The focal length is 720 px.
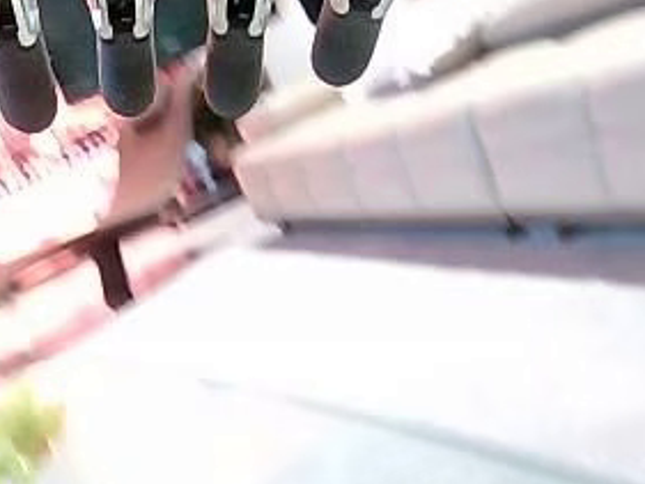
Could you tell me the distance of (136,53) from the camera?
166 millimetres

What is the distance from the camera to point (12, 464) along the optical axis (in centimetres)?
48.8

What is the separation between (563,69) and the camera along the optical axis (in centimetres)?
137.8

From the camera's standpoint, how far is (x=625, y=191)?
130.9 centimetres

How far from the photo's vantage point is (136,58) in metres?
0.174

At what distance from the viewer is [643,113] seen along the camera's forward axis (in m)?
1.237
